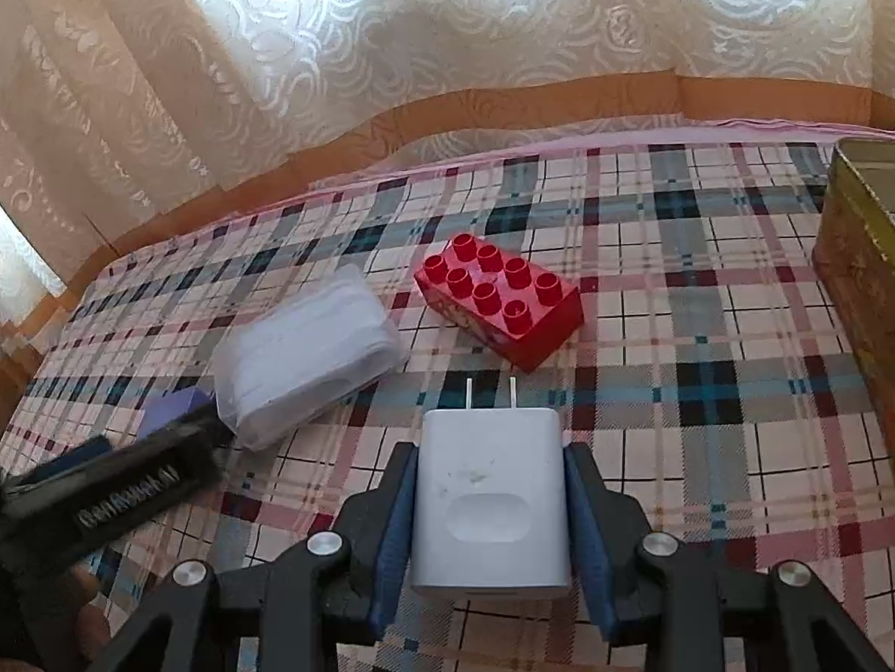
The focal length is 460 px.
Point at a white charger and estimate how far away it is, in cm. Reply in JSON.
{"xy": [488, 533], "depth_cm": 9.7}
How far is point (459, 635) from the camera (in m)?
0.108
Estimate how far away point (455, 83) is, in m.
0.279
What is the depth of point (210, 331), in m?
0.241
